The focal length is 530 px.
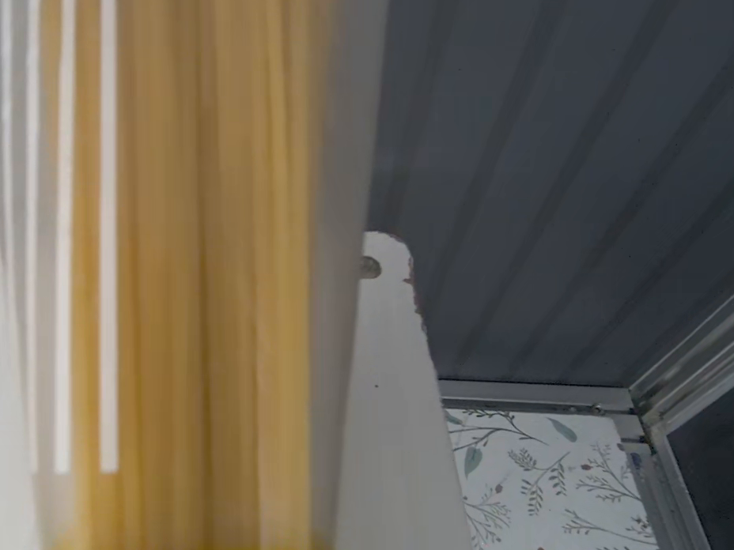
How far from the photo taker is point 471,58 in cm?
36.8

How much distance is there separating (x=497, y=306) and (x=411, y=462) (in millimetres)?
380

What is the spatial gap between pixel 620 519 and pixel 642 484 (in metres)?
0.059

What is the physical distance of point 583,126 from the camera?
0.418m

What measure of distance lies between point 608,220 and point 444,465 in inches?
13.66

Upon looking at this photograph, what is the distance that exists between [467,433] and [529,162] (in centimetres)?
27.0

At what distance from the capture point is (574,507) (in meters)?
0.557

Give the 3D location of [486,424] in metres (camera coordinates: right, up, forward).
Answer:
(0.114, -0.146, 0.596)

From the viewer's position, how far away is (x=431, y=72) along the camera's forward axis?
370mm

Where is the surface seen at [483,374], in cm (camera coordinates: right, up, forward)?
(11.7, -10.4, 63.8)

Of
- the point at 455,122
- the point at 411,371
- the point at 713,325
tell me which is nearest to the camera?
the point at 411,371

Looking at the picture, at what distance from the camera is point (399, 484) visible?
180 millimetres

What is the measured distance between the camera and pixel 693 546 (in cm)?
58.3

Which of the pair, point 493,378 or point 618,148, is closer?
point 618,148

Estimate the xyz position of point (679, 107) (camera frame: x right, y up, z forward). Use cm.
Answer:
(18.1, 9.4, 41.9)

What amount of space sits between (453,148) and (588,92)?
7.9 centimetres

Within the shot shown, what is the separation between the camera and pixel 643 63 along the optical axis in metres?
0.391

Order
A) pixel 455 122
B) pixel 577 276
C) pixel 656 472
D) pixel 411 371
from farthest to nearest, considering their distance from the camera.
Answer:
pixel 656 472
pixel 577 276
pixel 455 122
pixel 411 371

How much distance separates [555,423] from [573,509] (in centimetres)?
8.2

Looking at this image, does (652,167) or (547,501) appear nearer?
(652,167)

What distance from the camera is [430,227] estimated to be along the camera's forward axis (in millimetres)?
469

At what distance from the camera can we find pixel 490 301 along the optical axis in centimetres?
54.5
